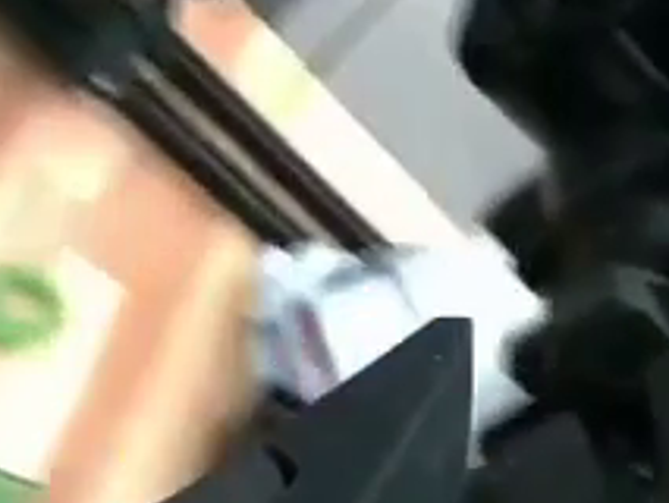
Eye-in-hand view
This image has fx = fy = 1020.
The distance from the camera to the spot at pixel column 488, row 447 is 19.1 cm.
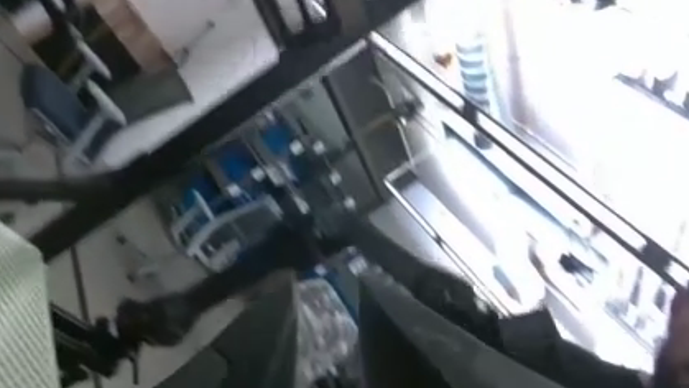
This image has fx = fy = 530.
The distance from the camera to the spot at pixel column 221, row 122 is 62.5 cm.
